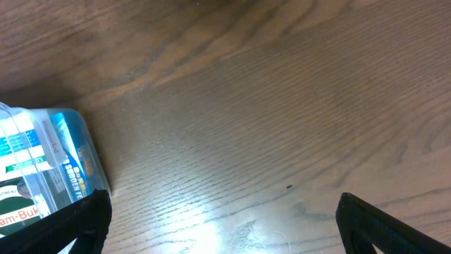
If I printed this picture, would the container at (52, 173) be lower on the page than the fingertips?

No.

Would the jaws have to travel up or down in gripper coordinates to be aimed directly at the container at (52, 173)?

Down.

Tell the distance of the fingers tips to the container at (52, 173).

0.177 metres.

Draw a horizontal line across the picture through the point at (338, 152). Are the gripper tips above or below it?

Below.

